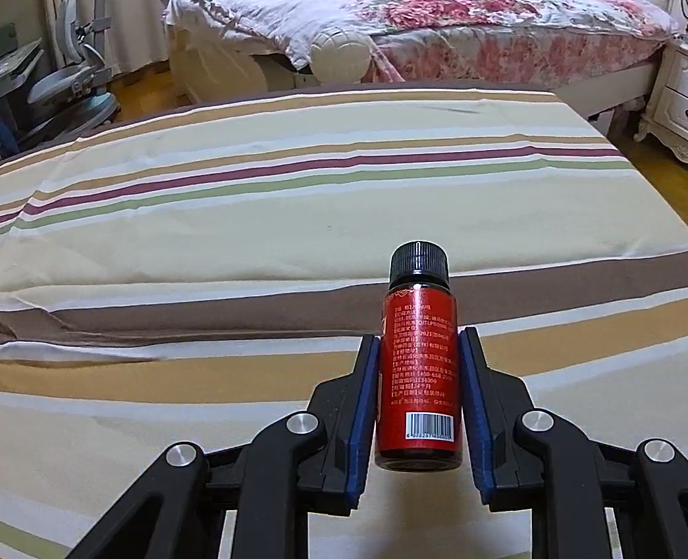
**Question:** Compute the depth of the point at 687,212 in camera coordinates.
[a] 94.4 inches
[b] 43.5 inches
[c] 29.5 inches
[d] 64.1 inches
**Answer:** [b]

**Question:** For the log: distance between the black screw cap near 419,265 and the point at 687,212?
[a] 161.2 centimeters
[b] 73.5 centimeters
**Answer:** [a]

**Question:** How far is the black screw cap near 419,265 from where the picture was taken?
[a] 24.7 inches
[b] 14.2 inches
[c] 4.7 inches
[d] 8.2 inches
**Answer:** [c]

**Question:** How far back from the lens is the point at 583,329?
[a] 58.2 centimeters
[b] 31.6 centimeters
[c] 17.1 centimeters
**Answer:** [c]

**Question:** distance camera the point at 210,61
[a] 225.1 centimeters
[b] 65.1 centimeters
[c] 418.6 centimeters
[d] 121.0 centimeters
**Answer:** [d]

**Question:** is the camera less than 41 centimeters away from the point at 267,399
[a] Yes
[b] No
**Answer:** [a]

